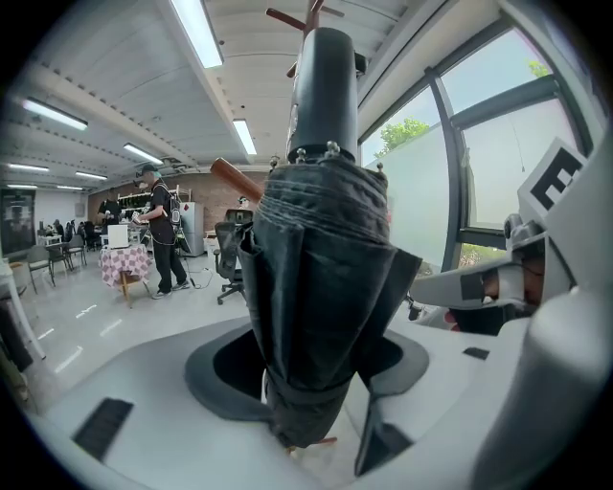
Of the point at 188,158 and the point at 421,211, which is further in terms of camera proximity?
the point at 188,158

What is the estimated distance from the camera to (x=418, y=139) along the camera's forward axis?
1.055 meters

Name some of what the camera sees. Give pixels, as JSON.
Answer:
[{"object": "folded black umbrella", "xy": [321, 259]}]

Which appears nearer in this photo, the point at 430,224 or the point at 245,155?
the point at 430,224

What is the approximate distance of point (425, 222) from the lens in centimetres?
111.8

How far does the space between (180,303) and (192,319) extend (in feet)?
1.354

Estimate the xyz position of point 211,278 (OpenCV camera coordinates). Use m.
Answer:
(-1.660, 0.588, 2.191)

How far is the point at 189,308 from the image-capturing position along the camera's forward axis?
4.403ft

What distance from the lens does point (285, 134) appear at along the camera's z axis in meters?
2.531

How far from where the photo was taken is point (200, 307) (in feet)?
4.625

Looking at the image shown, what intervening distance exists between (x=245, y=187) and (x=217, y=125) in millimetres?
3312

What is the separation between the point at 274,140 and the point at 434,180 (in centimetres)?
309.4

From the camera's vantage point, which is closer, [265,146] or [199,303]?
[199,303]

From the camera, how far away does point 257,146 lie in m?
2.987

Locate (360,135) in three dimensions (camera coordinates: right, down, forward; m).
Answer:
(0.894, -1.864, 2.039)

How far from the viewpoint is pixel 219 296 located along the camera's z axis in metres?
1.587

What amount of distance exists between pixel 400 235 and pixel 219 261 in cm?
219.5

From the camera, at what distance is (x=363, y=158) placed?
217.6 cm
